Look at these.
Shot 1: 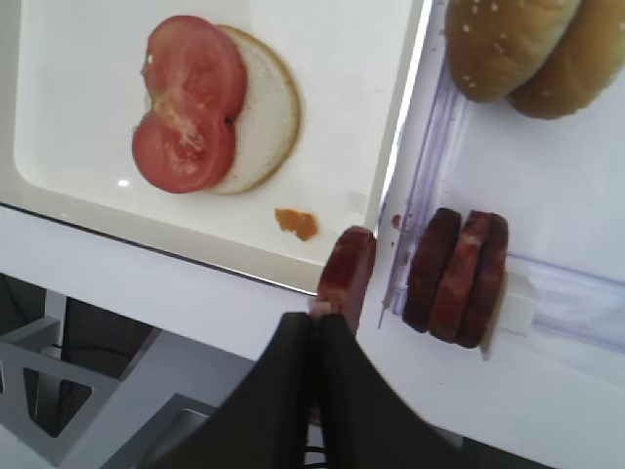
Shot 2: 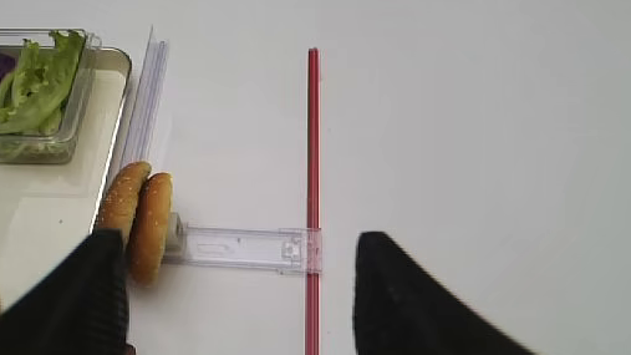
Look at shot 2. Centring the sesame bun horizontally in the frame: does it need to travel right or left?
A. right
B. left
A. right
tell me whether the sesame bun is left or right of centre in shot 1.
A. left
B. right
B. right
